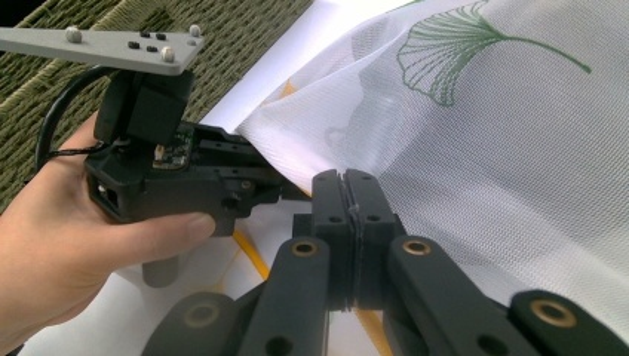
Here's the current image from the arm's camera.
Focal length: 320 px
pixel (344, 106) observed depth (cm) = 18.3
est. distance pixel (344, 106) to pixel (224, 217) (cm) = 9.2
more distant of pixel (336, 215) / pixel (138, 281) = pixel (138, 281)
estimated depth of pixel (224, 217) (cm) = 18.1
